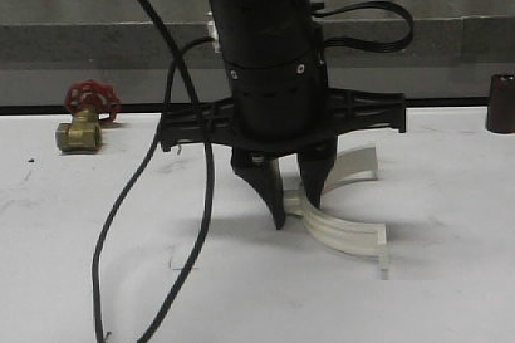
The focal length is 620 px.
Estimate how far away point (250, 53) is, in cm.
34.3
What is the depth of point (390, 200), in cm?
48.2
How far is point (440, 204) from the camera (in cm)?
47.5
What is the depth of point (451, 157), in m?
0.550
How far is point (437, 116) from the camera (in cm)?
63.9
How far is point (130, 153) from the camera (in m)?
0.566
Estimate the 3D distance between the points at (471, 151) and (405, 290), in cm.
22.4
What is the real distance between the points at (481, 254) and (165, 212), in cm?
23.1
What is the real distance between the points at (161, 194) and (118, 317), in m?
0.152
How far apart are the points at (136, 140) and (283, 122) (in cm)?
26.7
